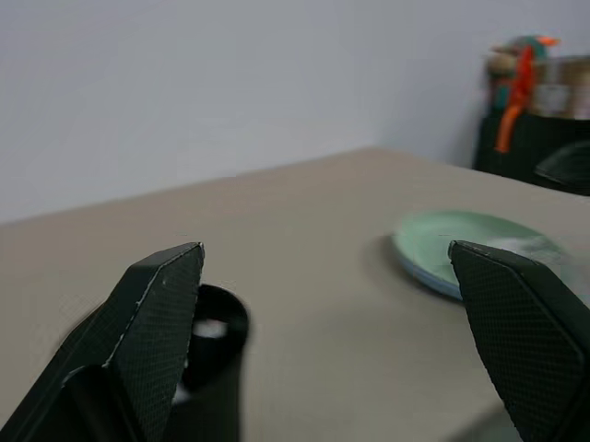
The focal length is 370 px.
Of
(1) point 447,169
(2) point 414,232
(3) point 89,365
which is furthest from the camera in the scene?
(1) point 447,169

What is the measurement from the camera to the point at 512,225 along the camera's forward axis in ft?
1.56

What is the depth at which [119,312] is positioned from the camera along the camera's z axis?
0.07 metres

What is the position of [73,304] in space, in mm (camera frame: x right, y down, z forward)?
(-217, 79, 355)

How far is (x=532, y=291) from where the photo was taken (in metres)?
0.07

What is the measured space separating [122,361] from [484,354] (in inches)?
3.15

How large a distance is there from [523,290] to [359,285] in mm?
318

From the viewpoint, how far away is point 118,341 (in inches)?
2.36

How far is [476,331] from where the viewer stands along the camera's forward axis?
0.301 feet

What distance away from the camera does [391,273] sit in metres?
0.41

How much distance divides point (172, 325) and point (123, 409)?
21 millimetres

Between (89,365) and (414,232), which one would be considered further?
(414,232)

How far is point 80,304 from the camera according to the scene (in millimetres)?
355

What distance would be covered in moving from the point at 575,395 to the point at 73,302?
0.40 metres

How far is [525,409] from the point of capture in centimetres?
7.2

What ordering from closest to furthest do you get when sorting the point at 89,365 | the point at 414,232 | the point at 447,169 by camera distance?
the point at 89,365 < the point at 414,232 < the point at 447,169

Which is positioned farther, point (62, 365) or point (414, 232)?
point (414, 232)

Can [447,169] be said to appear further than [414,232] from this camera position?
Yes

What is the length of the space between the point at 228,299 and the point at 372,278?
0.23 meters

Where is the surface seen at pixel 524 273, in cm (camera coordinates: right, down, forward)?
(4.7, 1.0, 7.4)

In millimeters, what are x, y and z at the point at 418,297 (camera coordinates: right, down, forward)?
(124, 74, 363)

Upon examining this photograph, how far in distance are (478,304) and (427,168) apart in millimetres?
781

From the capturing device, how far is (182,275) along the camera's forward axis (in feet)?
0.29
